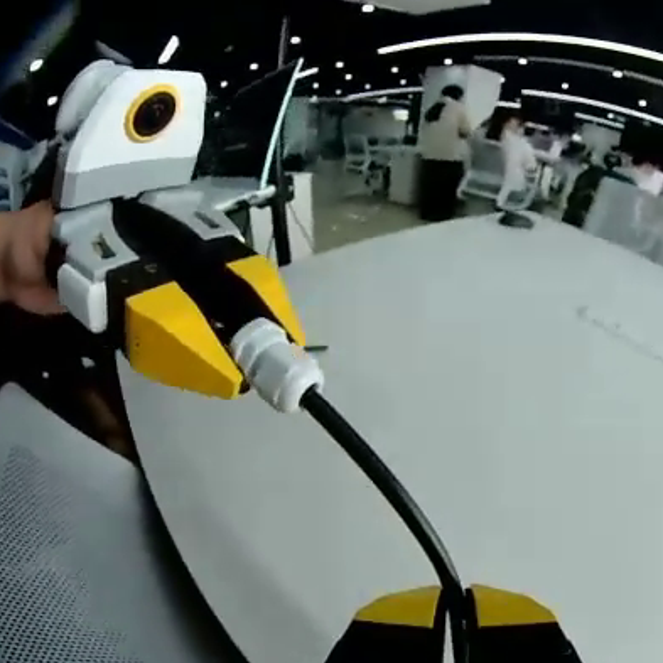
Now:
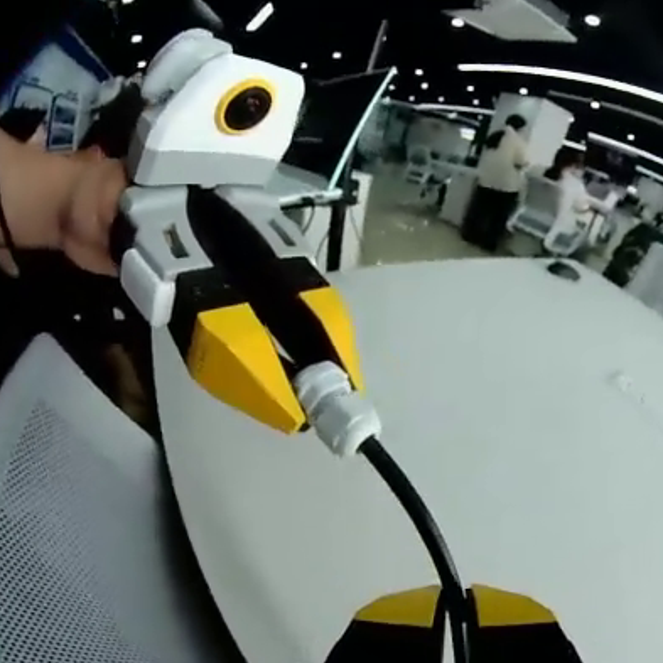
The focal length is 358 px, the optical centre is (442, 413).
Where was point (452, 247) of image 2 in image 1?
[406, 225]
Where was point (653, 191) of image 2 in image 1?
[598, 135]
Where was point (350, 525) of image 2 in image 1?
[329, 502]
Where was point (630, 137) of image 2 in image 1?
[564, 86]
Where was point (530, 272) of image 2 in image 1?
[482, 228]
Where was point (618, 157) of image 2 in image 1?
[555, 108]
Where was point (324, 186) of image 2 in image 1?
[257, 186]
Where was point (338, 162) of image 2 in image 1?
[265, 159]
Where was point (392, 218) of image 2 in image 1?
[341, 211]
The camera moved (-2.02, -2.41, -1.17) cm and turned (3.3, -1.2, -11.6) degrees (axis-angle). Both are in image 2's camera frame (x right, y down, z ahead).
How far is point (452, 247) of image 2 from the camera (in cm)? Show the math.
In image 1: (406, 225)
Lens distortion: too large to triangulate
Depth ≈ 317.0 cm
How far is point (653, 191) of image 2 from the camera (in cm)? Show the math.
In image 1: (598, 135)
Lens distortion: too large to triangulate
Depth ≈ 316.0 cm
